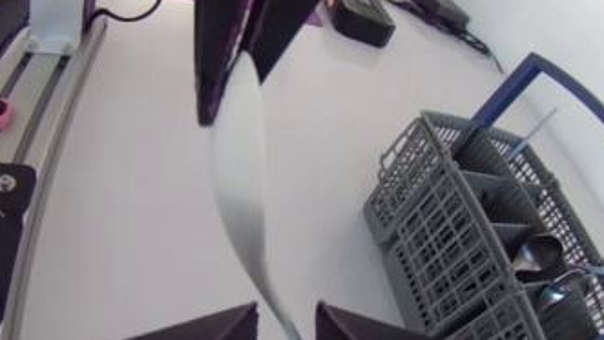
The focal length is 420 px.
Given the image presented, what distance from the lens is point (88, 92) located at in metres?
0.38

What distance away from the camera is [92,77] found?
397 millimetres

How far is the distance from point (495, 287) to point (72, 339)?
271 millimetres

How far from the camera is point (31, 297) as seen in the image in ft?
0.73

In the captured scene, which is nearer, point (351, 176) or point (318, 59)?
point (351, 176)

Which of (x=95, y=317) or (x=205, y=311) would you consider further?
(x=205, y=311)

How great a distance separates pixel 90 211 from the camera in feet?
0.94

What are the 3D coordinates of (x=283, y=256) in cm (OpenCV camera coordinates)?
(-1.4, 6.9, 32.5)

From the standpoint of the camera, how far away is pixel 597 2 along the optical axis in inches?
27.75

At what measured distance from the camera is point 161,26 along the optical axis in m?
0.52

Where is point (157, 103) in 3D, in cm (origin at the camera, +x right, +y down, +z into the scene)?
(-14.6, -7.0, 40.3)

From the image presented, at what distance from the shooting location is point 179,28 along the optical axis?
20.76 inches

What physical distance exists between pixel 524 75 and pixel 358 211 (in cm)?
19.8

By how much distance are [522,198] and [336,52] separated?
1.365ft

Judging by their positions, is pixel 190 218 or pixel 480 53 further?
pixel 480 53

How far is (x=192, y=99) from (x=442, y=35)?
0.78 metres

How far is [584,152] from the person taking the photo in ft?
2.41
